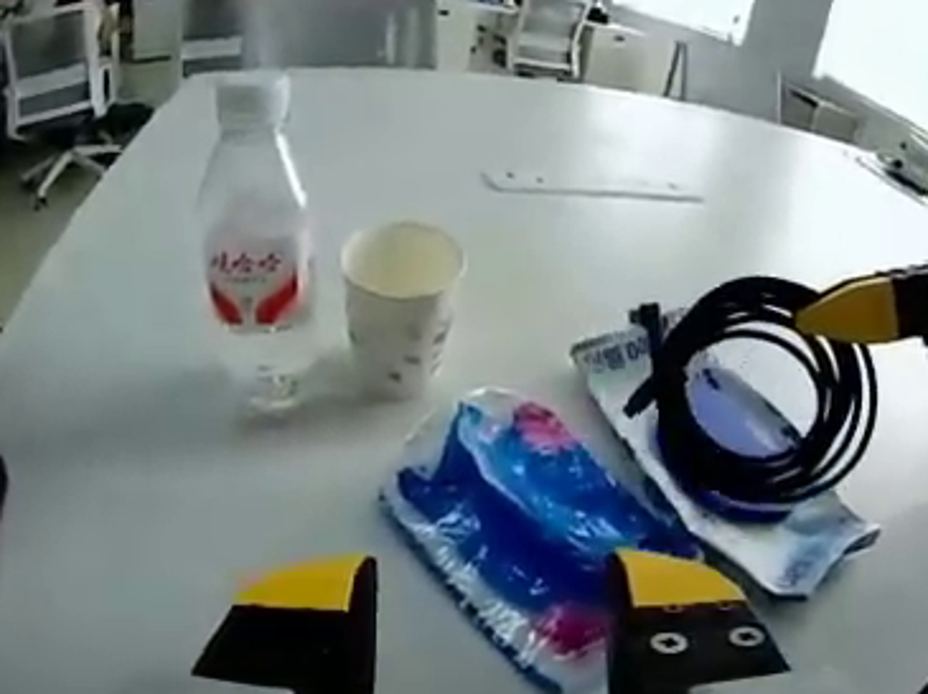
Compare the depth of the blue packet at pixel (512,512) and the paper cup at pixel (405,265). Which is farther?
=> the paper cup
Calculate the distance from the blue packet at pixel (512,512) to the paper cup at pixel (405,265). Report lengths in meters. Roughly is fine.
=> 0.15 meters
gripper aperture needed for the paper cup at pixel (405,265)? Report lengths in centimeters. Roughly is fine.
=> 6 centimeters
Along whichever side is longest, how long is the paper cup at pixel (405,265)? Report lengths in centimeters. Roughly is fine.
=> 10 centimeters
